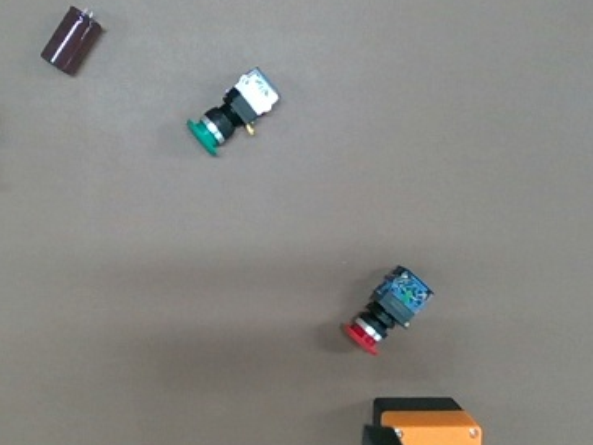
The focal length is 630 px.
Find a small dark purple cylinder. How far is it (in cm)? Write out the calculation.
Position in the image: (80, 30)
Endpoints: (57, 66), (90, 12)
Size in the image = √((90 - 57)² + (66 - 12)²) = 63 px
Actual size ≈ 5.4 cm
Depth = focal length · actual size / size in the image = 630 · 5.4 / 63 = 54.0 cm
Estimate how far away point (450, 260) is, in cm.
57.3
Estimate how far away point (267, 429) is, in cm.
59.1
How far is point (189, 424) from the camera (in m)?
0.590
